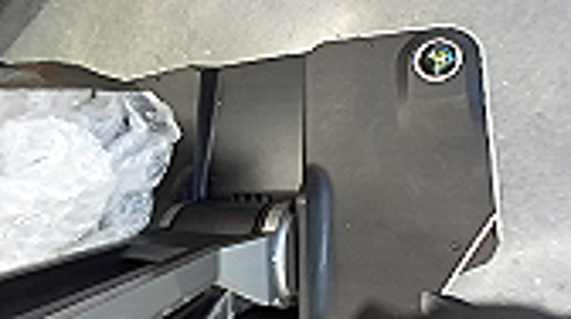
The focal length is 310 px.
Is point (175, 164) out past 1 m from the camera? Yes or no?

No

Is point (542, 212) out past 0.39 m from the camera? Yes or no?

Yes

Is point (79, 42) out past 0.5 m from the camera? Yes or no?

Yes

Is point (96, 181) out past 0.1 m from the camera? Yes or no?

Yes

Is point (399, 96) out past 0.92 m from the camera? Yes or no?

No

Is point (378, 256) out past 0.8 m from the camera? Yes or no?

No

